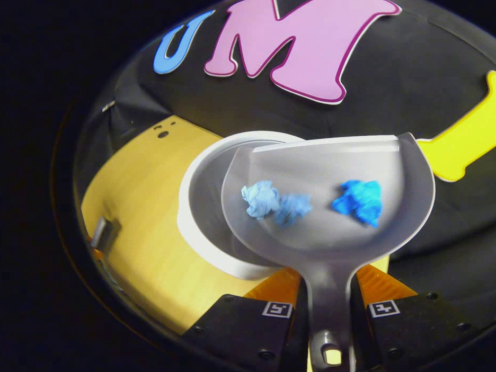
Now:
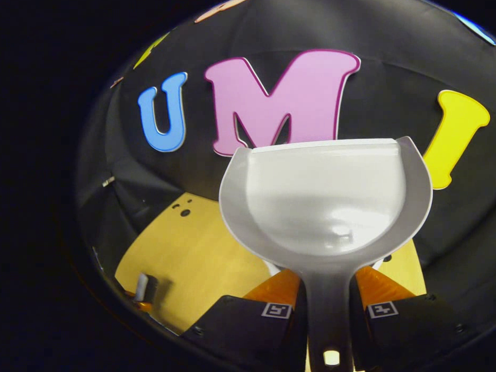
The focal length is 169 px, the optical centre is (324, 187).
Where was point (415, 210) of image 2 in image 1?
moved
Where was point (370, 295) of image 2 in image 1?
on the gripper
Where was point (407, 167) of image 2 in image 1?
moved
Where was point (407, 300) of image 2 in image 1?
on the gripper
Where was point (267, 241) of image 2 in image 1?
moved
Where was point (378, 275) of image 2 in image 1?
on the gripper
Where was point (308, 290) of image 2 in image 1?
on the gripper
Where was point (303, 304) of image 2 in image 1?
on the gripper
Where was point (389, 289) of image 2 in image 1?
on the gripper
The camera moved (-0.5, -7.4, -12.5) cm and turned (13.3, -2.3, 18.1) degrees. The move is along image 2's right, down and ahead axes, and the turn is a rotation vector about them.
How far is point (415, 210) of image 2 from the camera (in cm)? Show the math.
In image 1: it moved, so can't triangulate
Estimated depth ≈ 13.1 cm
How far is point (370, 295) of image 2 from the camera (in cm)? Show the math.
In image 1: it moves with the camera, so can't triangulate
Estimated depth ≈ 7.9 cm
